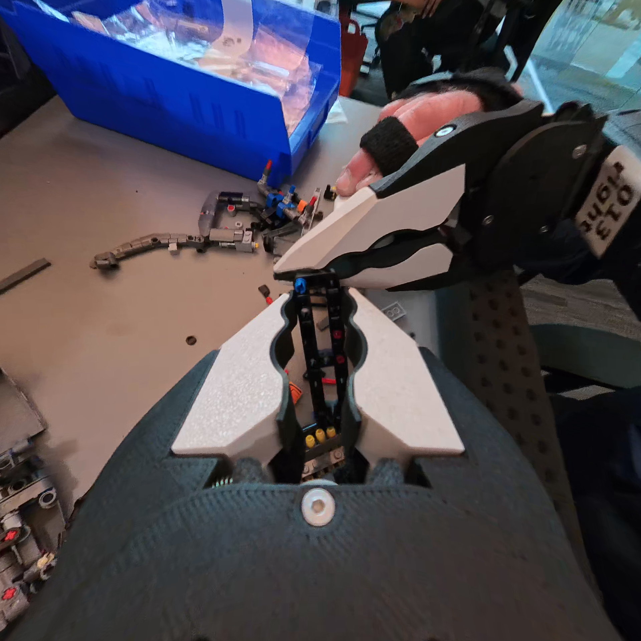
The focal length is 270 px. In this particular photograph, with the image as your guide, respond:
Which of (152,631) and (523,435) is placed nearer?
(152,631)

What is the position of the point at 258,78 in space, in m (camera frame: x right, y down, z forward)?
(-0.073, -0.284, 0.315)

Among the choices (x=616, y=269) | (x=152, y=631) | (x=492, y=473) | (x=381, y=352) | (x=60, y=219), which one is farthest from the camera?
(x=60, y=219)

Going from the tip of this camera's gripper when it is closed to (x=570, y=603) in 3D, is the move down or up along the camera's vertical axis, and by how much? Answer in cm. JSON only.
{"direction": "down", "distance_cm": 5.9}

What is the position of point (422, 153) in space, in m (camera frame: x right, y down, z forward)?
(0.043, -0.071, 0.113)

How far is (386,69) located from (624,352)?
1.779 meters

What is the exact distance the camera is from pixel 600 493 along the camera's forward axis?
0.788ft

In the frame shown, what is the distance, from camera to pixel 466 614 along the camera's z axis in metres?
0.038

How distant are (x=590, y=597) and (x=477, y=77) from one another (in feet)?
0.634

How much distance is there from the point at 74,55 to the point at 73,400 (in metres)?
0.323

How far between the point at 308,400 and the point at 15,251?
293 millimetres

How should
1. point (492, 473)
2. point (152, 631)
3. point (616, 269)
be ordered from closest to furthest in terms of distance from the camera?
1. point (152, 631)
2. point (492, 473)
3. point (616, 269)

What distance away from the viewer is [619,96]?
8.883ft

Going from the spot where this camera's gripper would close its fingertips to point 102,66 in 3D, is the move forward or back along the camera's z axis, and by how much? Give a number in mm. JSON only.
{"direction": "forward", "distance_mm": 109}

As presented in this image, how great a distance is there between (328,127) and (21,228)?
0.393 metres

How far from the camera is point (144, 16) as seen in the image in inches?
13.16

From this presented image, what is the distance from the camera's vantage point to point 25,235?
9.80 inches

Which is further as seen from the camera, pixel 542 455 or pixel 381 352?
pixel 542 455

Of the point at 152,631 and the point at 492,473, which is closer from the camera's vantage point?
the point at 152,631

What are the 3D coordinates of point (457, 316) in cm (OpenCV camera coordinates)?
(13.5, -0.4, 26.5)

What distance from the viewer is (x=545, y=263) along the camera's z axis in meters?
0.343

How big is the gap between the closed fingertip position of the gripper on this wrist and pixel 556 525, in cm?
12.3

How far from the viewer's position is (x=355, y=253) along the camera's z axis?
13.9 cm

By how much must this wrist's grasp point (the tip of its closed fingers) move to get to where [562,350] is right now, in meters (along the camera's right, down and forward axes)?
(0.361, 0.060, 0.250)

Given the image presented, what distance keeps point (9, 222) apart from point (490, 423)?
401mm

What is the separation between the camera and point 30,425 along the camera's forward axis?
183 millimetres

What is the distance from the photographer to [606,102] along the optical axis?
2.611 meters
